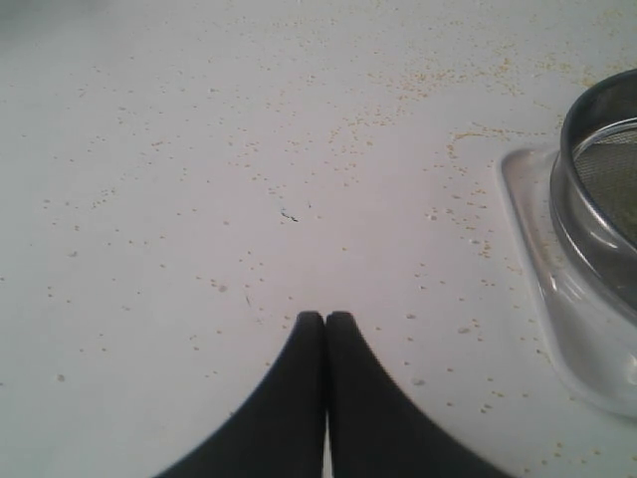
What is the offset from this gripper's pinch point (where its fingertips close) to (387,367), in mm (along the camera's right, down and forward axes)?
(33, 43, 125)

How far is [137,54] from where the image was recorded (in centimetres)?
49.7

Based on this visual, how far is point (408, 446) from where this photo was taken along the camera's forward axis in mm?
65

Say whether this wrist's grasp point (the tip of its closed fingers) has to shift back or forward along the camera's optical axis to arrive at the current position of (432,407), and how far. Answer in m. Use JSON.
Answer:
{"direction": "forward", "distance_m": 0.110}

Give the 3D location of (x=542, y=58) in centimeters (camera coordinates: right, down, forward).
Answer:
(20.8, -14.6, 45.6)

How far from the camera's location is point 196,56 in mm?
490

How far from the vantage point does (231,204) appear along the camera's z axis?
0.334 meters

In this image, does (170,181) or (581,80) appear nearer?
(170,181)

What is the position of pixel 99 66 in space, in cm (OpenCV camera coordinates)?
(-21.2, -14.7, 48.2)

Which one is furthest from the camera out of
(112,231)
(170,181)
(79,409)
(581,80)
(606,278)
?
(581,80)

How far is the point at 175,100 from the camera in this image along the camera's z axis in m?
0.433

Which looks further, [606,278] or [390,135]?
[390,135]

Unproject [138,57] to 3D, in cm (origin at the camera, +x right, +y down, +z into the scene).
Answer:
(-17.8, -15.9, 49.4)

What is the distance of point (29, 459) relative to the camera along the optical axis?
21.8 cm

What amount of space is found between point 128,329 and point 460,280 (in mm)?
186

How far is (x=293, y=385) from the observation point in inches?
3.26

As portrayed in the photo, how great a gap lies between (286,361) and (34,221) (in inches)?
11.82

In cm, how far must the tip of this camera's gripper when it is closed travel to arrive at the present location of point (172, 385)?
15.0

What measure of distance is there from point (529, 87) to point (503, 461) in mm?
319

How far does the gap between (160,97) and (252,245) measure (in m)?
0.207

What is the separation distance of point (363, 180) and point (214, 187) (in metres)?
0.106

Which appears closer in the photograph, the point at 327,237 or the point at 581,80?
the point at 327,237

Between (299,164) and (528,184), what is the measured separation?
6.27 inches

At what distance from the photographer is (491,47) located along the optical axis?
0.476 metres

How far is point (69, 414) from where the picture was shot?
9.16 inches

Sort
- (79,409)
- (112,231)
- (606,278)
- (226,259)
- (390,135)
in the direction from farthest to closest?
(390,135) > (112,231) > (226,259) > (606,278) > (79,409)

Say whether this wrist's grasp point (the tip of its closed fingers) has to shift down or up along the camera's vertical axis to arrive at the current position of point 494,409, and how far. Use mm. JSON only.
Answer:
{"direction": "down", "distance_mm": 57}
